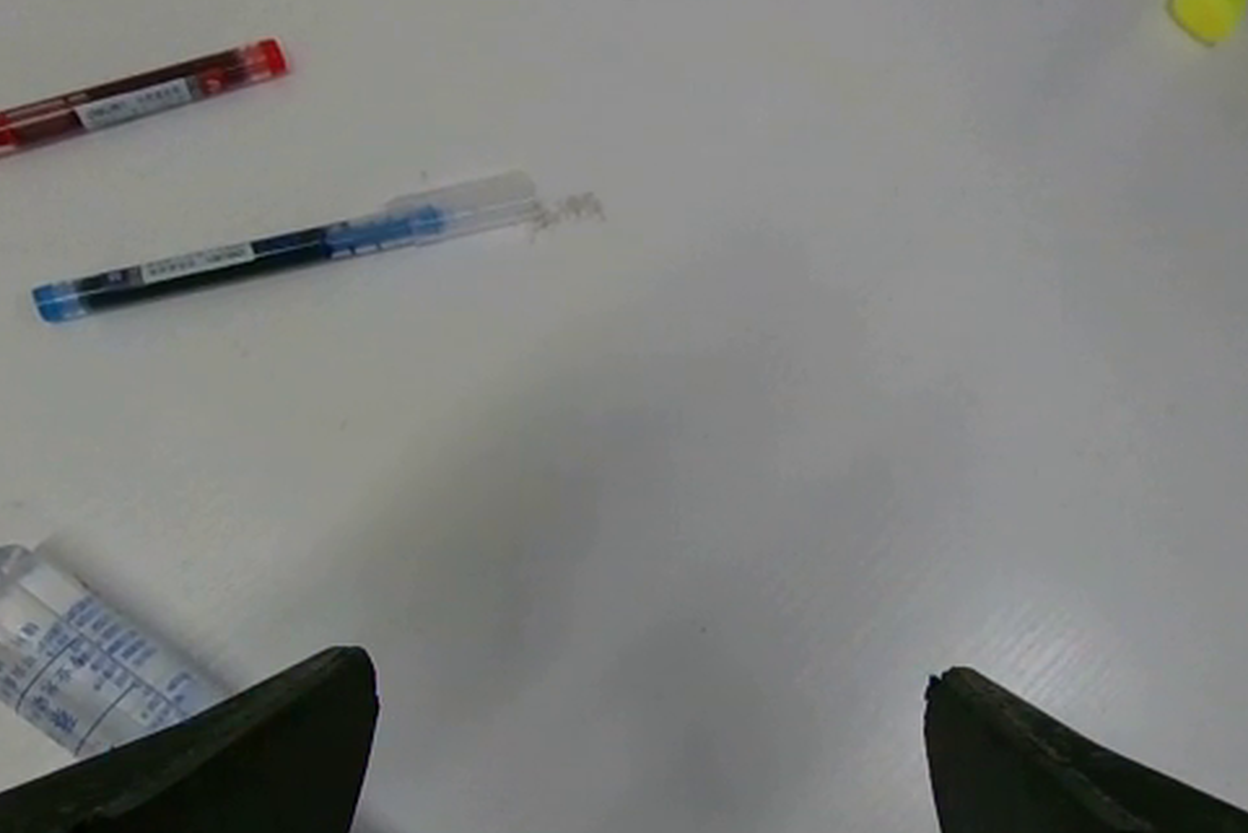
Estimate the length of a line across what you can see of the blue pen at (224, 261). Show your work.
Physical size ~ 14.2 cm
Endpoints: (37, 303), (534, 194)
Size in the image = sqrt((534 - 37)**2 + (303 - 194)**2) = 509 px
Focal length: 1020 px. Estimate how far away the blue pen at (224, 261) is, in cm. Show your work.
Distance from the camera = focal length * physical size / size in the image = 1020 * 14.2 / 509 = 28.5 cm
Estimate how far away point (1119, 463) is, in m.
0.363
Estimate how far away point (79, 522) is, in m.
0.275
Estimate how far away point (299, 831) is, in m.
0.125
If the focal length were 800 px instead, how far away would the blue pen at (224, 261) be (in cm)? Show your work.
Distance from the camera = focal length * physical size / size in the image = 800 * 14.2 / 509 = 22.3 cm
